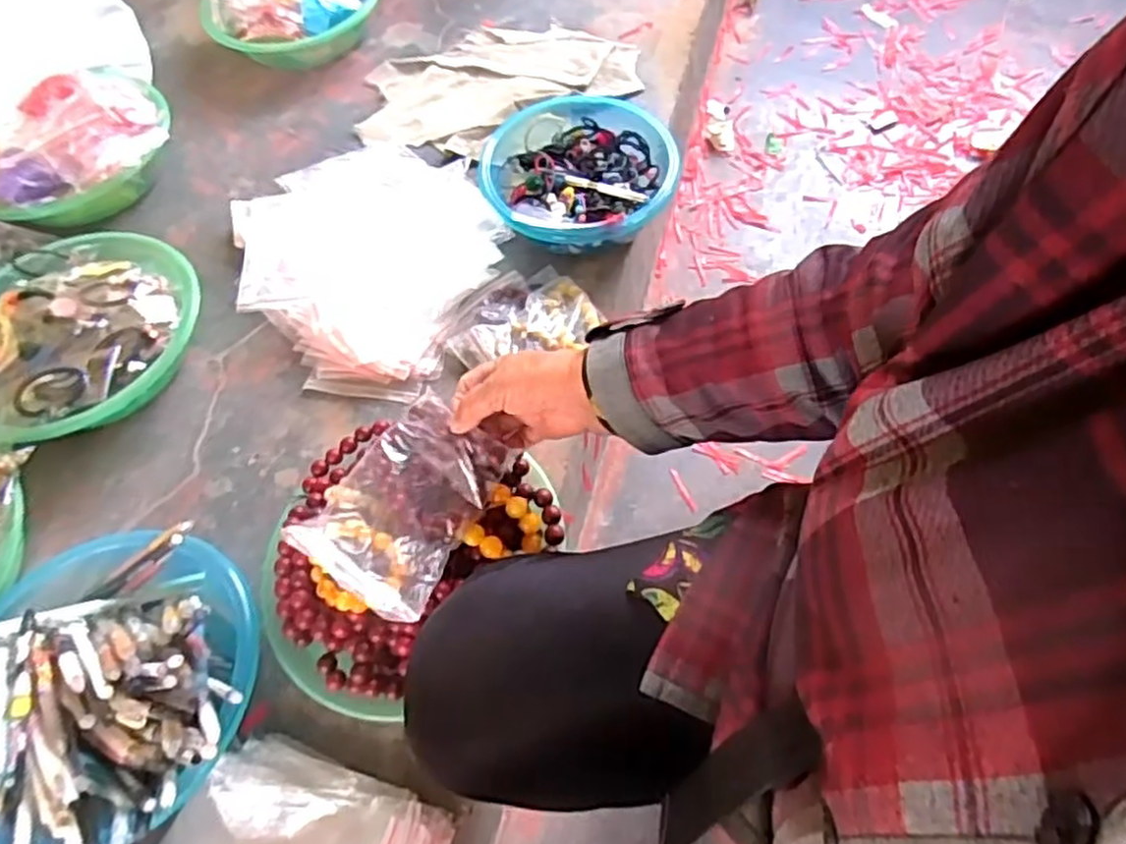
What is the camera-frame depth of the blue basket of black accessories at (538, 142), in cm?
84.2
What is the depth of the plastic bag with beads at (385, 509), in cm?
54.8
